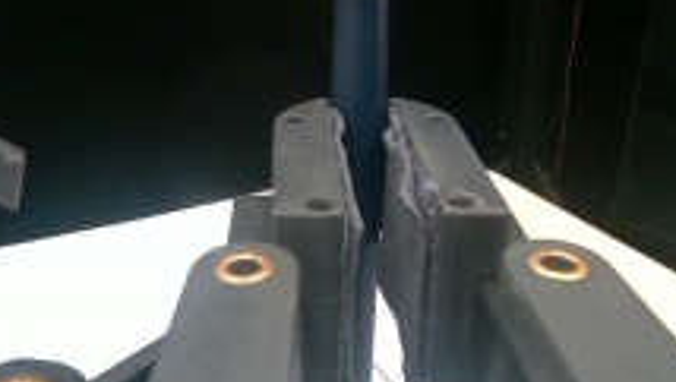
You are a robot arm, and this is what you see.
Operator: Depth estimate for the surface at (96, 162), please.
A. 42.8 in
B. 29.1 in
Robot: A
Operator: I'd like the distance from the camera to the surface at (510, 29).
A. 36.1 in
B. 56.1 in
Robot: B
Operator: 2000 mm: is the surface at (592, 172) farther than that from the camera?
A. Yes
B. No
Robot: B
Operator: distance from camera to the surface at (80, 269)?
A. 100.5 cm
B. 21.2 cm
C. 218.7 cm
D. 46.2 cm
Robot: D
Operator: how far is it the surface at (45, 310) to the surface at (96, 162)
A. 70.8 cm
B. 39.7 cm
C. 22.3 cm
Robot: A
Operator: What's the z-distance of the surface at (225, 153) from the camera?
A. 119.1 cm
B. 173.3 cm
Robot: A
